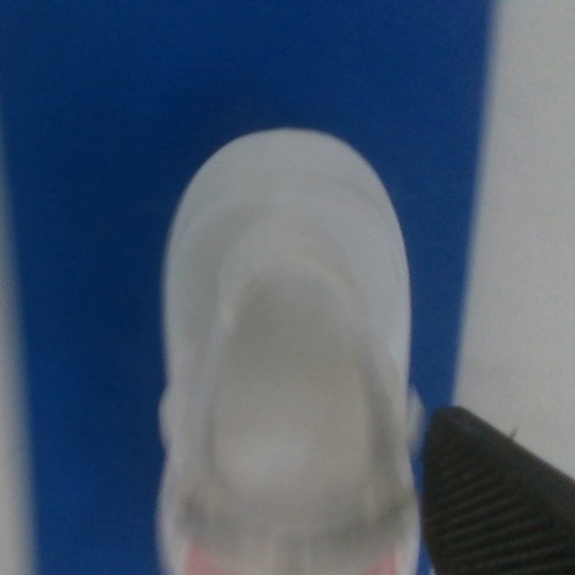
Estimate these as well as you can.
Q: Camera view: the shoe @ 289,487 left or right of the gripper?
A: In the photo, the shoe @ 289,487 is found to the right of the gripper.
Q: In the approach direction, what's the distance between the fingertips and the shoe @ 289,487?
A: The along-axis distance from the fingertips to the shoe @ 289,487 works out to 4.4 cm.
